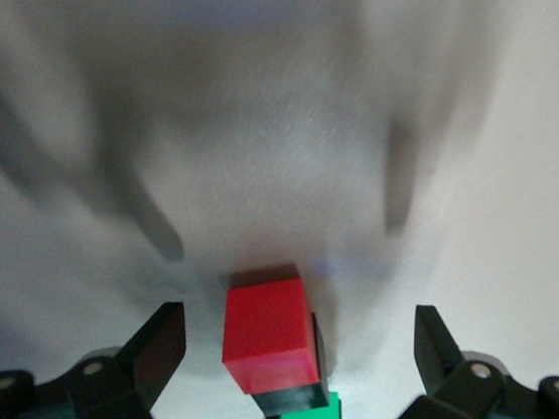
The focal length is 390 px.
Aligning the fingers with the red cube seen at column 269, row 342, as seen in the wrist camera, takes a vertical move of 0.1 cm down.
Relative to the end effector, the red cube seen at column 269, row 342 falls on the left.
